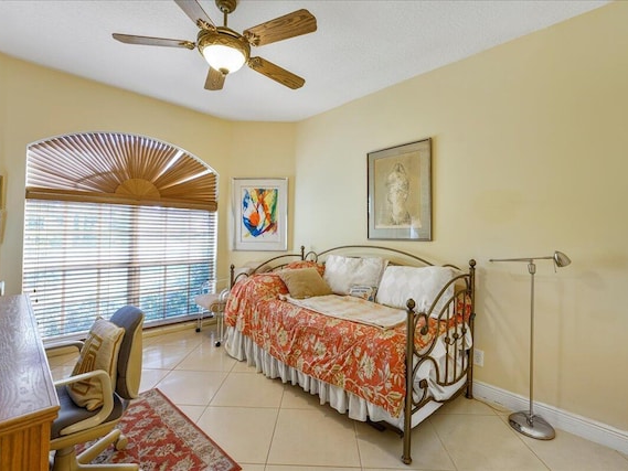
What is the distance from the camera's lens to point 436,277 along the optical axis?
86.3 inches

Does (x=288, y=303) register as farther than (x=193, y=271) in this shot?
No

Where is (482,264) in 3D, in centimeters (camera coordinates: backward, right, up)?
(-225, 134, -23)

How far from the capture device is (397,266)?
2628 millimetres

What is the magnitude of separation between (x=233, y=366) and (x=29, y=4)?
3101 mm

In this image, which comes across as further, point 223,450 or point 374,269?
point 374,269

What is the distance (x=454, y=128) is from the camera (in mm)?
2440

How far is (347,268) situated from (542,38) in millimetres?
2354

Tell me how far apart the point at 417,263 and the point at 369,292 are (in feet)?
1.77

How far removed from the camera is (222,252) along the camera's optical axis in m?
4.01

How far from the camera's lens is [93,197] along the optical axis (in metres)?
3.13

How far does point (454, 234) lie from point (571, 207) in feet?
2.58

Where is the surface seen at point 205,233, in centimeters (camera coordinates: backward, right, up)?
(-397, -145, 3)

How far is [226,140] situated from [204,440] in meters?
3.40

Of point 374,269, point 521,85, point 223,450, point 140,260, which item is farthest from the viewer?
point 140,260

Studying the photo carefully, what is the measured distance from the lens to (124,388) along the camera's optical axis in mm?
1486

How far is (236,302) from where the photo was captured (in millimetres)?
2891

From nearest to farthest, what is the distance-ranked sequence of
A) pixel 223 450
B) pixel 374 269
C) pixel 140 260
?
pixel 223 450 → pixel 374 269 → pixel 140 260

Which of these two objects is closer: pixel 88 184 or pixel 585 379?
pixel 585 379

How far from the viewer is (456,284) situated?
2.28 metres

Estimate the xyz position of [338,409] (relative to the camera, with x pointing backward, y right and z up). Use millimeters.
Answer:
(-1915, 164, -1154)

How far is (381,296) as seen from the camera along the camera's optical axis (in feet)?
8.28

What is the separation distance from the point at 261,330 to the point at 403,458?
4.61 feet
